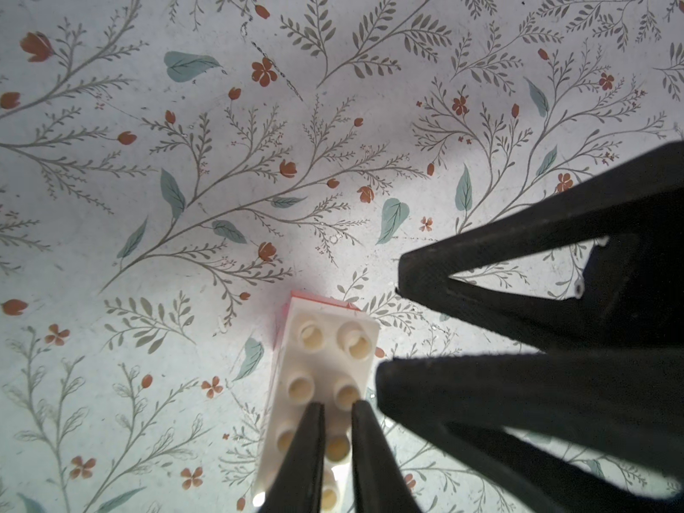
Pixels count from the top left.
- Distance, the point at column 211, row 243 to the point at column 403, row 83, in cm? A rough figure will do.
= 17
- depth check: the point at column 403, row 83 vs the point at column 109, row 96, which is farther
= point at column 403, row 83
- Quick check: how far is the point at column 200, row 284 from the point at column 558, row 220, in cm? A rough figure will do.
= 19
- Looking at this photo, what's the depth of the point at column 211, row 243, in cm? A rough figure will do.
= 19
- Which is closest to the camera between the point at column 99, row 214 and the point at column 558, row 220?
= point at column 558, row 220
